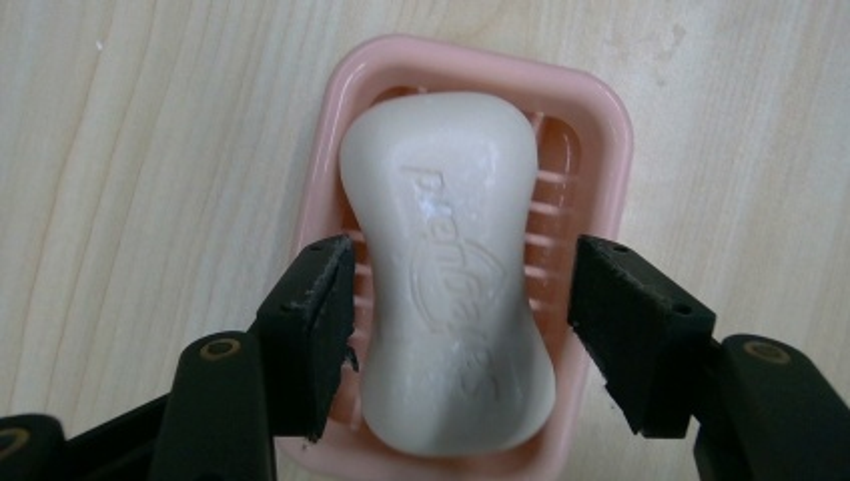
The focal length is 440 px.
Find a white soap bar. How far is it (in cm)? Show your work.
Position in the image: (438, 155)
Endpoints: (433, 94), (462, 453)
Size in pixels = √((462 - 433)² + (453 - 94)²) = 360 px
Real size ≈ 9.0 cm
Distance = focal length · real size / size in pixels = 440 · 9.0 / 360 = 11.0 cm
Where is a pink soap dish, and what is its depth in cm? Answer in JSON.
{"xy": [399, 65], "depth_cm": 11.9}
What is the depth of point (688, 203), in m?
0.149
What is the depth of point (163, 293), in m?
0.148
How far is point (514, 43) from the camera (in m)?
0.147
